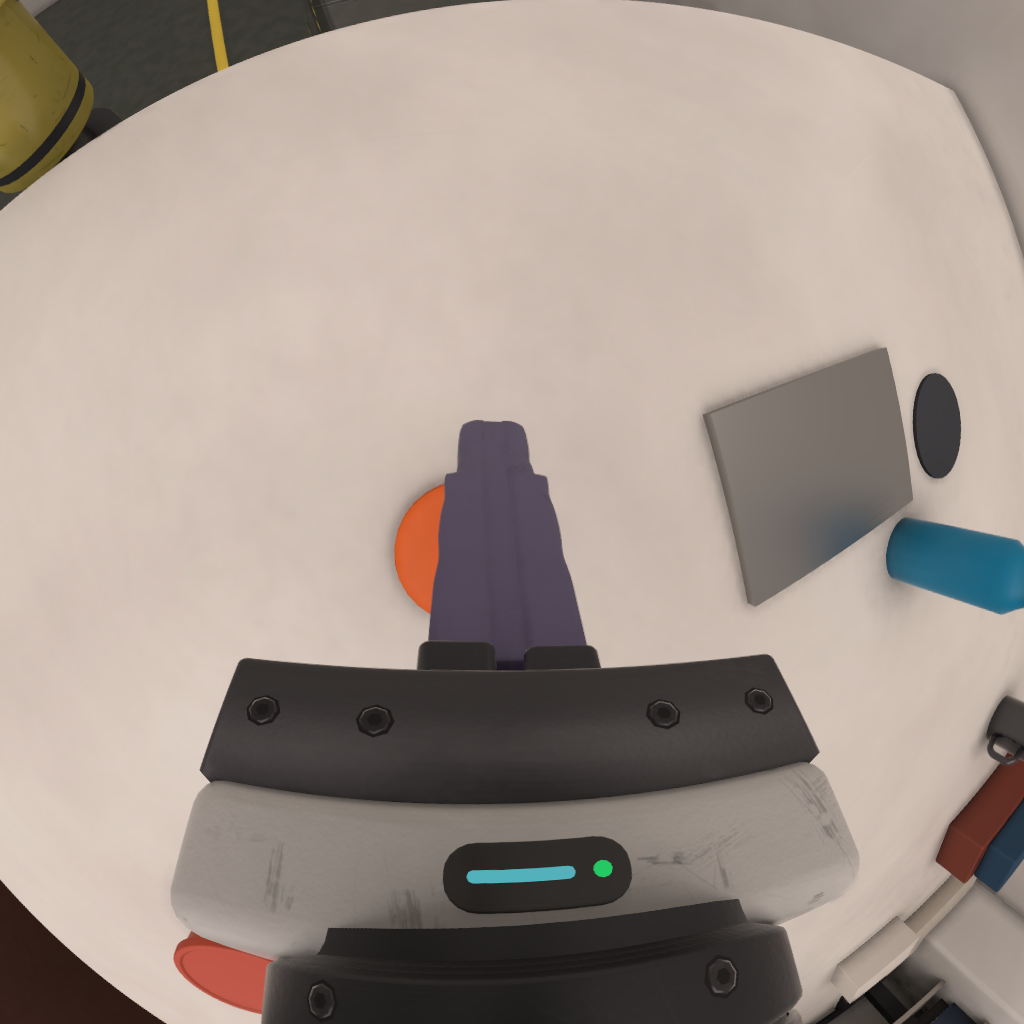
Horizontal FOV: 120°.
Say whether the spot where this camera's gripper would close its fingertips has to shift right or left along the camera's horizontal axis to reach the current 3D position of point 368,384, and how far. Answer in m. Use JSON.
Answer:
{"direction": "left", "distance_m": 0.060}

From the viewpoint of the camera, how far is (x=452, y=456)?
0.748 ft

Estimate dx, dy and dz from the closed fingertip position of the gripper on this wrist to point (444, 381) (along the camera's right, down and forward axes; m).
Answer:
(-0.025, -0.038, 0.056)

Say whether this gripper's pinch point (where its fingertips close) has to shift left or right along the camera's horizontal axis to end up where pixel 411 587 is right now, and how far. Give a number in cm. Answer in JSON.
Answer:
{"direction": "left", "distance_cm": 4.0}

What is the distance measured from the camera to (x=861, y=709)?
322mm

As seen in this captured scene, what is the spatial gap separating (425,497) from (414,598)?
0.160ft

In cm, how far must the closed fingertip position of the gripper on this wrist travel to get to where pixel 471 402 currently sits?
6.7

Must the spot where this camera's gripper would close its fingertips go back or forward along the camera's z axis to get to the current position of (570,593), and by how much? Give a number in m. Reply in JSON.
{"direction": "back", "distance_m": 0.074}

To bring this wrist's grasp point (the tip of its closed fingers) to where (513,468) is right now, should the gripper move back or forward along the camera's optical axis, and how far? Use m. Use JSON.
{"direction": "back", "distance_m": 0.034}

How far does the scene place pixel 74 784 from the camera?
0.203 m

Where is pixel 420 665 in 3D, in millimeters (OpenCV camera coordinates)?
(-14, 24, 72)

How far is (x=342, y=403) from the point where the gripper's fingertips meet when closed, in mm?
91

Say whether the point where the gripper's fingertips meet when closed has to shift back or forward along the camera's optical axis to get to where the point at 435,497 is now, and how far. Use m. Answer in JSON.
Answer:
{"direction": "forward", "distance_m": 0.055}

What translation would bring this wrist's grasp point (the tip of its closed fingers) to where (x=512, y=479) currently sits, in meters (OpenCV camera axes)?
(0.007, 0.015, -0.039)

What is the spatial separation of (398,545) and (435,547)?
17 millimetres

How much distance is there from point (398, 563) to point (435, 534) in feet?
0.074

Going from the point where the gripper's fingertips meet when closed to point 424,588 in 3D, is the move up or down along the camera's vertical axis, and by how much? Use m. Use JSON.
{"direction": "down", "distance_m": 0.060}

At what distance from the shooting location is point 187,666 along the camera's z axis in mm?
214

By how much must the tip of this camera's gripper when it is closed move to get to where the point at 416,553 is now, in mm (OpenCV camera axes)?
(-37, 43, 56)

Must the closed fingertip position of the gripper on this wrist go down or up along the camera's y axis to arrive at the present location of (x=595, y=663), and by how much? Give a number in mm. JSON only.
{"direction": "down", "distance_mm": 48}
